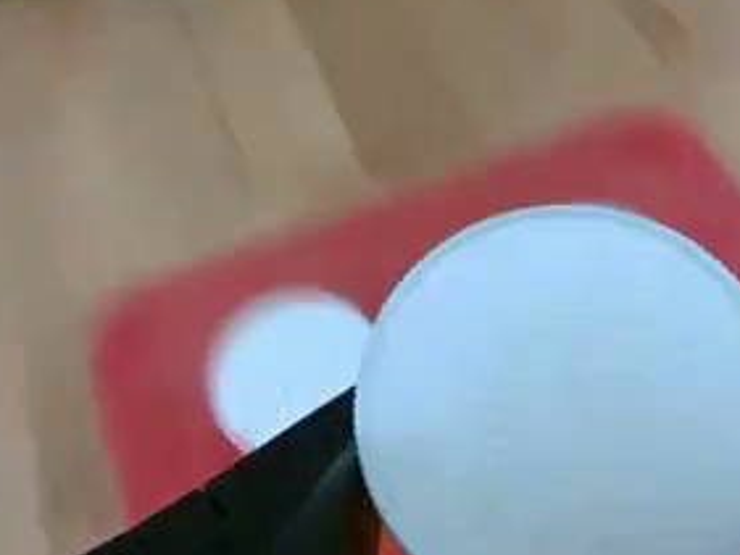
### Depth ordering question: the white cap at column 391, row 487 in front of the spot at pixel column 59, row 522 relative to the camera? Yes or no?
yes

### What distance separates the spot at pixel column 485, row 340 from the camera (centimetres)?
Around 9 centimetres.

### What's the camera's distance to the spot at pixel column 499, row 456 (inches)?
The depth is 4 inches.

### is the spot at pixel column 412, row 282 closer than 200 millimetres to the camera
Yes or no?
yes

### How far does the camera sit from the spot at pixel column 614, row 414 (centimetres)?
I'd say 9 centimetres.

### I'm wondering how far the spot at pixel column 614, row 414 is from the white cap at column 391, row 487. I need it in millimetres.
Estimated: 25 millimetres.

